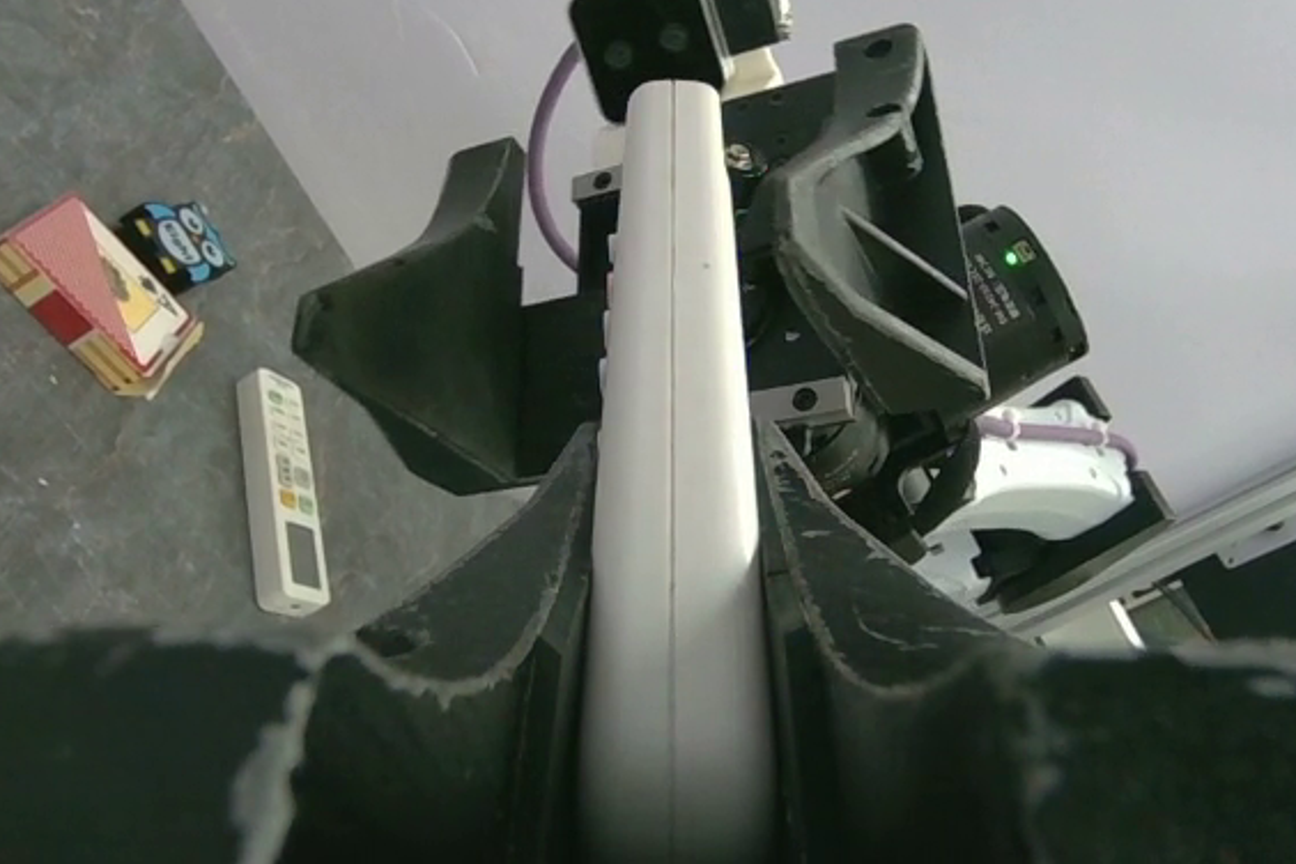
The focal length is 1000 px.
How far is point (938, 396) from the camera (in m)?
0.21
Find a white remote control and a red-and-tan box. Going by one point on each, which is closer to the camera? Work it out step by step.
White remote control: pixel (281, 488), depth ~ 55.1 cm
Red-and-tan box: pixel (58, 258), depth ~ 48.2 cm
Comparison: 48.2 < 55.1
Closer to the camera: red-and-tan box
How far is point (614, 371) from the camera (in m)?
0.12
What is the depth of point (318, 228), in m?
0.79
